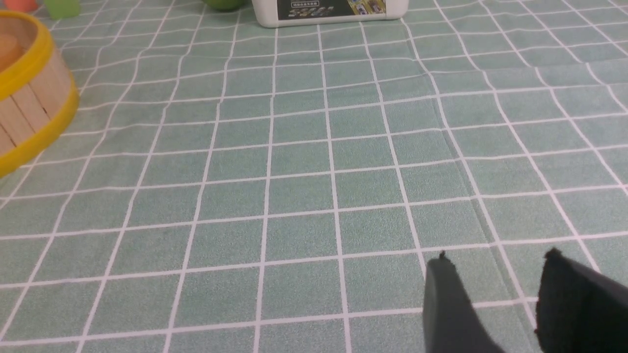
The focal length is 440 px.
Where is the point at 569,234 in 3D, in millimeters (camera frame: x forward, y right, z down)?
(273, 150, 30)

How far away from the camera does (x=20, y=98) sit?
0.359m

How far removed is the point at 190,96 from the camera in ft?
1.442

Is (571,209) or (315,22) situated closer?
(571,209)

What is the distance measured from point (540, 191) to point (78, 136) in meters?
0.386

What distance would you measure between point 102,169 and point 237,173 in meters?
0.117

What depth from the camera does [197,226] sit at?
12.16 inches

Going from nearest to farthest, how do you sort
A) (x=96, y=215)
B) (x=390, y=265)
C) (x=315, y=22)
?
(x=390, y=265), (x=96, y=215), (x=315, y=22)

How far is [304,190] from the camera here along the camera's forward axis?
32.3 centimetres

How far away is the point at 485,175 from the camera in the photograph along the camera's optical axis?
0.317 m

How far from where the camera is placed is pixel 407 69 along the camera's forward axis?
1.434 feet

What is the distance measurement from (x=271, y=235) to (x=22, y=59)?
259 mm

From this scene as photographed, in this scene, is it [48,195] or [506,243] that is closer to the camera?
[506,243]

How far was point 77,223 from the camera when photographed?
0.324 metres

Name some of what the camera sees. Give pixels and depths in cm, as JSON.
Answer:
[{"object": "basket", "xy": [29, 98], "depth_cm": 36.6}]

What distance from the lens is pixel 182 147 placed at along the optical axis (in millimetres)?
378

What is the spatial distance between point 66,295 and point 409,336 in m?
0.209

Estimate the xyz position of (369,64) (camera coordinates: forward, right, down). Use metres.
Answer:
(0.450, 0.046, -0.121)
